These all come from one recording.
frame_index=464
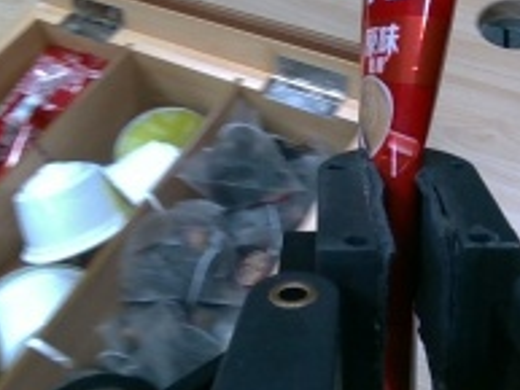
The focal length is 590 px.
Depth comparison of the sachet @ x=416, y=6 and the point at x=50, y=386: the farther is the point at x=50, y=386.
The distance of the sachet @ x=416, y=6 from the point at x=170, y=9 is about 23 centimeters.
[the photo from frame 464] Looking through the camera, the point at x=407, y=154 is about 9 centimeters away.
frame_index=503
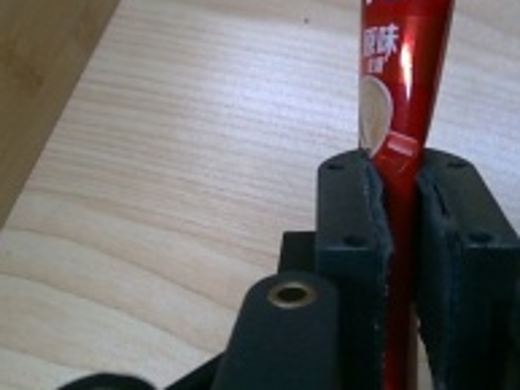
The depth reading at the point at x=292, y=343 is 6 centimeters.
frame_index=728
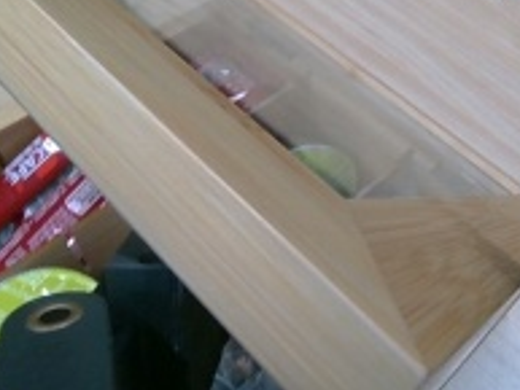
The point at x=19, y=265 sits 25 centimeters from the camera.
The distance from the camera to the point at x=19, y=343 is 7 centimeters.
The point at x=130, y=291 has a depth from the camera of 7 centimeters.
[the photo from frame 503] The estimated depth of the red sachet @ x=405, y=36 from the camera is 9 centimeters.
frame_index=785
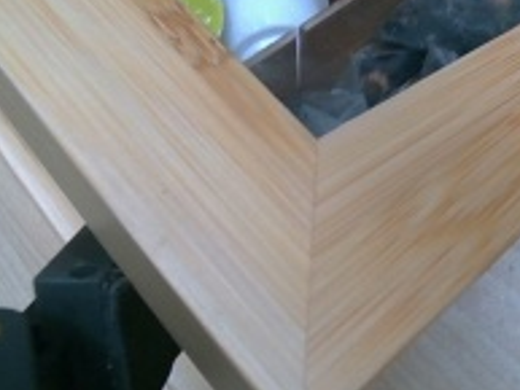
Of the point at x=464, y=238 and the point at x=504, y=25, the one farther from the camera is the point at x=504, y=25.
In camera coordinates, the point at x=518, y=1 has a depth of 17 centimeters.
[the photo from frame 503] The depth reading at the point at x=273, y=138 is 18 centimeters.
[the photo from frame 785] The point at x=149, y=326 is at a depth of 8 centimeters.
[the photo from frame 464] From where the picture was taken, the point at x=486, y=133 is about 32 centimeters away.
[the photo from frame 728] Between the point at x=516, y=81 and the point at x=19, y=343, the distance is 40 centimeters.
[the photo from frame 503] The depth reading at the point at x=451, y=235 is 7 centimeters.
